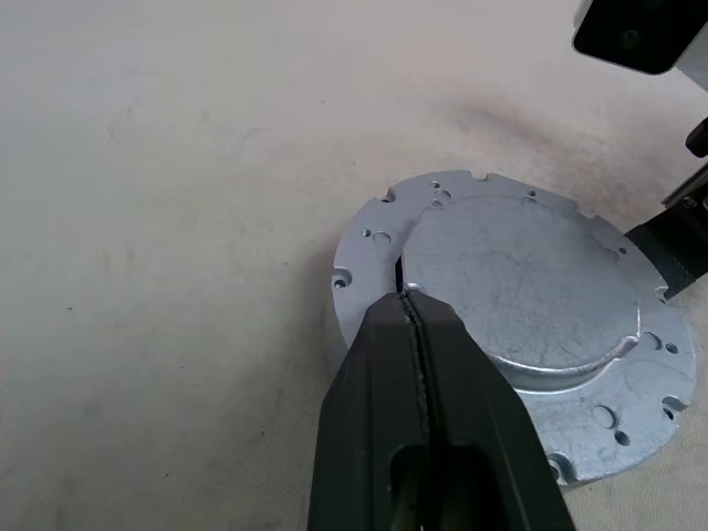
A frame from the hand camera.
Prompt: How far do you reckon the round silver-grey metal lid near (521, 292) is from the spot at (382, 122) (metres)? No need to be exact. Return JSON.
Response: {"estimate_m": 0.14}

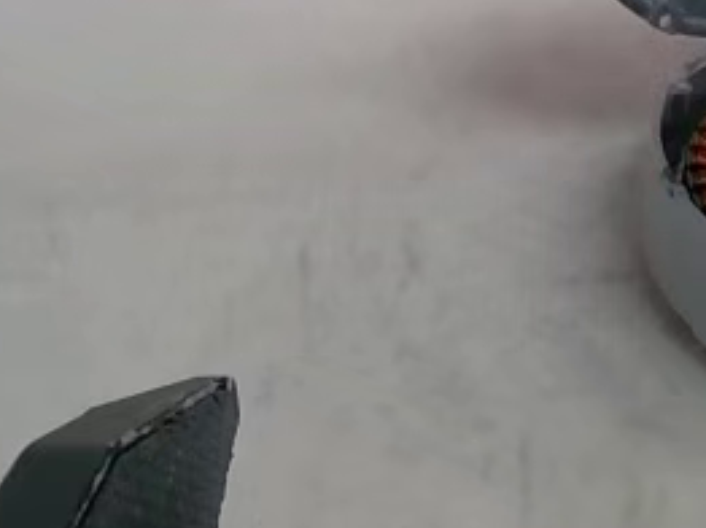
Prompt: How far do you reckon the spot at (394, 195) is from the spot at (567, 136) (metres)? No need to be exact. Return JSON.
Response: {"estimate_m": 0.04}

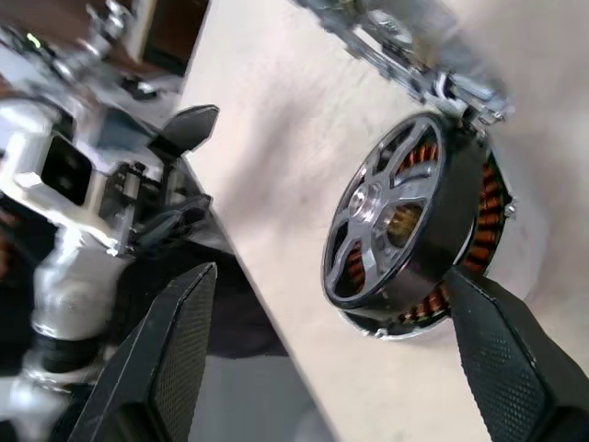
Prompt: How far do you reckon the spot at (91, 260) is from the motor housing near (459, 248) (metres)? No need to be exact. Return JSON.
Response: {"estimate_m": 0.26}

